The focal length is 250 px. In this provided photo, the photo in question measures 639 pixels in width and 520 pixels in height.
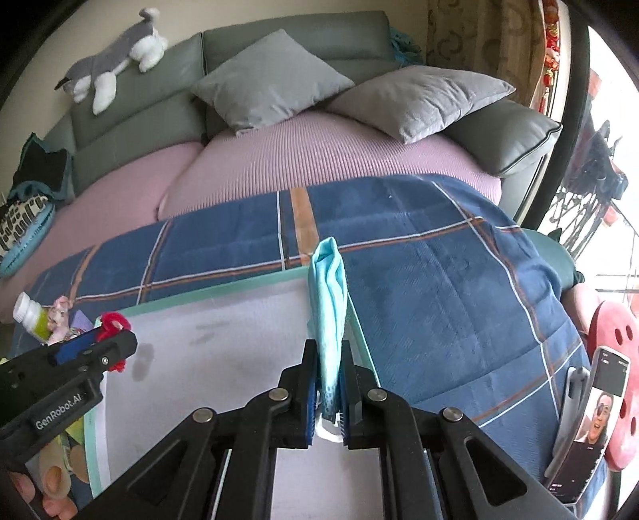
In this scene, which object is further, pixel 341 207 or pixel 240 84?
pixel 240 84

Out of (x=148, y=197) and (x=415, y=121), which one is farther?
(x=148, y=197)

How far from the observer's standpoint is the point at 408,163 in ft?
1.368

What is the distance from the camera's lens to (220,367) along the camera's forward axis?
0.646ft

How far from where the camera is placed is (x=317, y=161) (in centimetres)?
41.8

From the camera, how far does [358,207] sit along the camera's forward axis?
0.314 metres

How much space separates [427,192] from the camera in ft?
1.024

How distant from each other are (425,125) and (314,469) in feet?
1.821

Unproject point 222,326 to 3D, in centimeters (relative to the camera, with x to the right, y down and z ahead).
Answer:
(-9.8, 4.3, 22.0)

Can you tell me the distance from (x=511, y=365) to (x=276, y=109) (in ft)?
2.409

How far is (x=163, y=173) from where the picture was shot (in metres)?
0.538

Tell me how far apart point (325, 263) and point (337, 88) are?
2.401ft

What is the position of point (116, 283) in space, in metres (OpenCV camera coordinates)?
(-0.308, 0.002, 0.268)

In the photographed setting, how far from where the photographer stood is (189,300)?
0.217 meters

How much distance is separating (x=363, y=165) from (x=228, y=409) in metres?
0.425

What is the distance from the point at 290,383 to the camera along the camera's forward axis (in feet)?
0.277

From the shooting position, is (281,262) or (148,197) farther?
(148,197)
